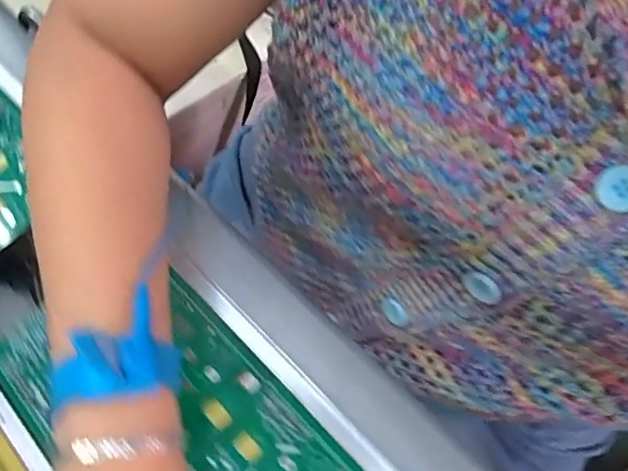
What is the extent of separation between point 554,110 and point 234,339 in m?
0.208

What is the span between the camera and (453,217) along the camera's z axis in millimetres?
257

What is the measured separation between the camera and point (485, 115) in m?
0.231

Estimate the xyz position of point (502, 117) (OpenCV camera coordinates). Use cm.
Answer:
(7.0, -4.6, 23.0)

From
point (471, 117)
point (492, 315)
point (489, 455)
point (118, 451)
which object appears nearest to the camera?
point (118, 451)

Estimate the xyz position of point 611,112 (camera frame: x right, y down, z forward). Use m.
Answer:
(0.104, -0.045, 0.222)

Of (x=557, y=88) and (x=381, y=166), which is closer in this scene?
(x=557, y=88)

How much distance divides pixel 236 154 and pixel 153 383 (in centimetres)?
36.4

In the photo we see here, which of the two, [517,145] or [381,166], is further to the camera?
[381,166]

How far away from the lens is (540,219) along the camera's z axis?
25.3 cm

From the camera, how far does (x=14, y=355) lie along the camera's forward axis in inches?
12.31

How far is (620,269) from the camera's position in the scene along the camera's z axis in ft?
0.803

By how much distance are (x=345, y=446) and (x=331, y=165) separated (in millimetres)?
154

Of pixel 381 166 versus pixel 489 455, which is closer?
pixel 381 166

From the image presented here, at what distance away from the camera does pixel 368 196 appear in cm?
28.3

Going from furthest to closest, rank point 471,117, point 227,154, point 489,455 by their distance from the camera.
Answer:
point 227,154 > point 489,455 > point 471,117

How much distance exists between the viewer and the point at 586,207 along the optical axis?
0.242m

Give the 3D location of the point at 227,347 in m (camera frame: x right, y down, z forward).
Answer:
(-0.055, 0.068, 0.333)

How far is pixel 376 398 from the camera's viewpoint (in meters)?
0.335

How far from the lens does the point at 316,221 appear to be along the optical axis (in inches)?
14.36

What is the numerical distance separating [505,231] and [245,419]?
0.560ft

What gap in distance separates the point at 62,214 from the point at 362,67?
153 mm

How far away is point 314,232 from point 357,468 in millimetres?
140
